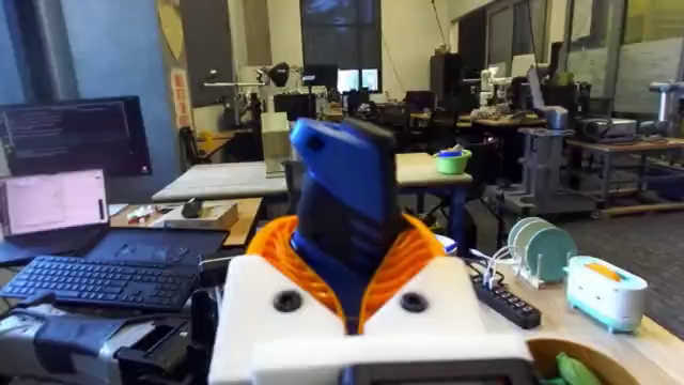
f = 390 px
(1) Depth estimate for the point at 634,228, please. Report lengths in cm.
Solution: 298.1 centimetres
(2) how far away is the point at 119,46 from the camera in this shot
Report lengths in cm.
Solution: 211.7 centimetres
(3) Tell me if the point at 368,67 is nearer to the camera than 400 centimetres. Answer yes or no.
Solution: no
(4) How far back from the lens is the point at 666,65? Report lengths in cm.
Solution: 388.3 centimetres
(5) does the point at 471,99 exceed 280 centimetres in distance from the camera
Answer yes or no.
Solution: yes
